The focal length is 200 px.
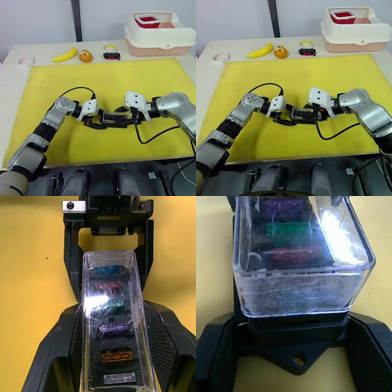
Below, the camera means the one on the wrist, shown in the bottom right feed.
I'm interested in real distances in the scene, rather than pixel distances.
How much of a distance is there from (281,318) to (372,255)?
0.116 feet

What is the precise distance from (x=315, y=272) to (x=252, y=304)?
2.2 cm

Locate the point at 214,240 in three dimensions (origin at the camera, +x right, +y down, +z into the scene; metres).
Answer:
(-0.054, -0.036, 0.132)

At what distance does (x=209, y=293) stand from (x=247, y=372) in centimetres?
4.8

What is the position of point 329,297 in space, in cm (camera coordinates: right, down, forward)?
(1.2, 0.1, 7.4)

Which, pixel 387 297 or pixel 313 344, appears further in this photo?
pixel 387 297

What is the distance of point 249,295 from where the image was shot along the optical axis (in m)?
0.063

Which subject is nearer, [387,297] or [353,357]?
[353,357]

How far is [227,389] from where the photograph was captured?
68mm

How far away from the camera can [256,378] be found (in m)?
0.085

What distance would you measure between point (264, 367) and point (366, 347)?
44 mm

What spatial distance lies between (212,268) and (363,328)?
0.294 feet

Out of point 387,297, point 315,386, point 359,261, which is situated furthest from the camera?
point 387,297

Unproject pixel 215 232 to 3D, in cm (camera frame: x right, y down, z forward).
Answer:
(-5.5, -4.4, 13.7)

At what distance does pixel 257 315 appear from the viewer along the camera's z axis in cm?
6.8

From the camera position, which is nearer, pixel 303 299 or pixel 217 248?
pixel 303 299

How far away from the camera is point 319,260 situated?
65 mm

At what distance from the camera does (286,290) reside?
70 millimetres

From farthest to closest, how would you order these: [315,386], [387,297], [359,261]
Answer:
[387,297] → [315,386] → [359,261]

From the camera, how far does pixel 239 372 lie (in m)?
0.086

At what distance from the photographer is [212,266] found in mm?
118

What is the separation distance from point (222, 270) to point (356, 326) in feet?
0.263

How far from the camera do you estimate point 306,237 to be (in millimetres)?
67
